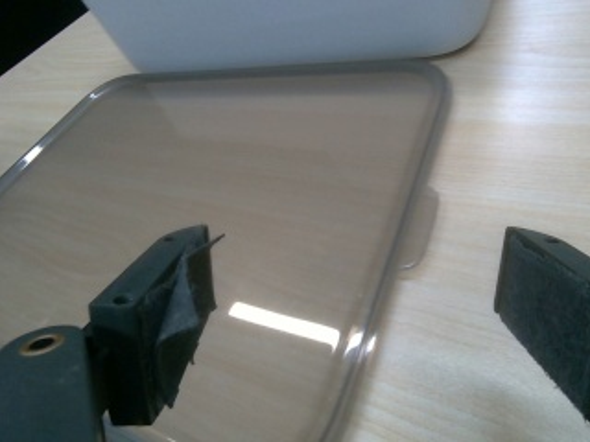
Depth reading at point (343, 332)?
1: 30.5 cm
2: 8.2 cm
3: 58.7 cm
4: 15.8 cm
4: 15.8 cm
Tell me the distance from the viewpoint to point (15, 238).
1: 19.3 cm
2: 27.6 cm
2: 27.6 cm
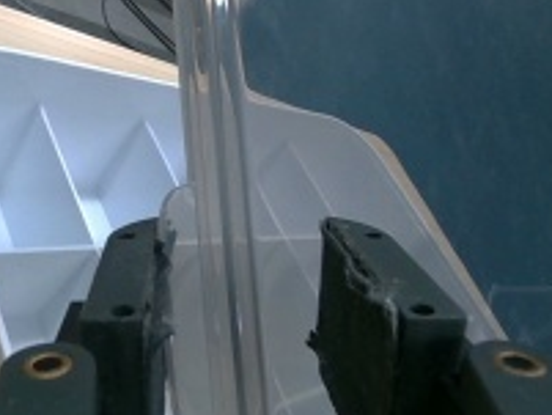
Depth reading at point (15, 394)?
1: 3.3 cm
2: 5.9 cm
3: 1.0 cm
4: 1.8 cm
2: 5.9 cm
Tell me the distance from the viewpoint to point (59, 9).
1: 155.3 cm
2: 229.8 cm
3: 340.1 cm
1: 155.3 cm
